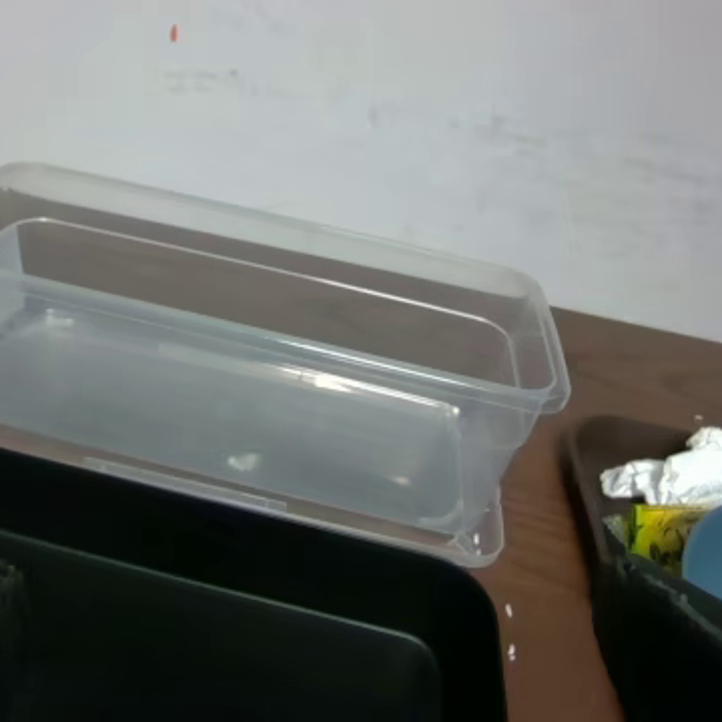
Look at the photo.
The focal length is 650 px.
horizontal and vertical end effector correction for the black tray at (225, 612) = 34 millimetres left; 146 millimetres down
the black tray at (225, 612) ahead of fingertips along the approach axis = 131 millimetres
